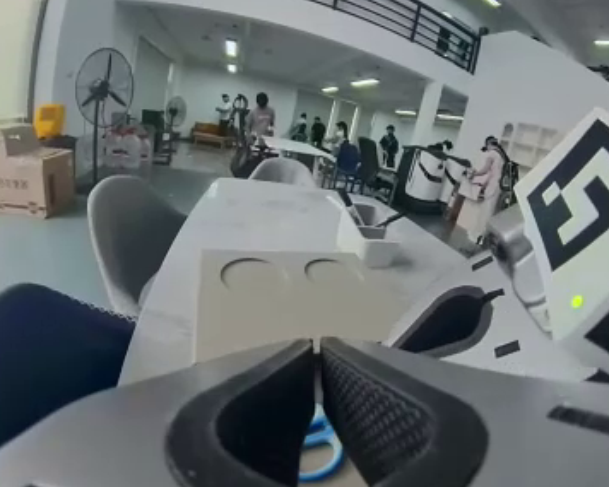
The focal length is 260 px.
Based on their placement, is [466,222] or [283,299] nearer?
[283,299]

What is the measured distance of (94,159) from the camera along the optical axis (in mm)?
2133

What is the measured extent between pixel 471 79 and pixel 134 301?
18.320 ft

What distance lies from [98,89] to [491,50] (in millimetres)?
5759

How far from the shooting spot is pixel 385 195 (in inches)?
155.47

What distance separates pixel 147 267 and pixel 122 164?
348.3 cm

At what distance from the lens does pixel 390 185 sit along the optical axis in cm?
340.0

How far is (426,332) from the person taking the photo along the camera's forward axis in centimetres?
16.8

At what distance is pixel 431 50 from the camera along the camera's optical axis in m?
3.41

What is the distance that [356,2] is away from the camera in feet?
9.34

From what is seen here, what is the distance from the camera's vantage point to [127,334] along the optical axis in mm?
244

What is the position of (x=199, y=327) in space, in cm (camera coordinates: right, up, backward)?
(-9.3, -7.7, -22.1)

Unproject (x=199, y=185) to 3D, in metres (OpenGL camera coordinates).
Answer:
(-1.383, 0.739, -3.179)

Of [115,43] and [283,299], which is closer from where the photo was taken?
[283,299]

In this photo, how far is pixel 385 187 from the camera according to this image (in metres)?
3.40

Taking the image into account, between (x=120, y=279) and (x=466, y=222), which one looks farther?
(x=466, y=222)

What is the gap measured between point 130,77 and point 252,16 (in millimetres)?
1788

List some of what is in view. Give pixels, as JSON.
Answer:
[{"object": "scissors", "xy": [319, 460]}]
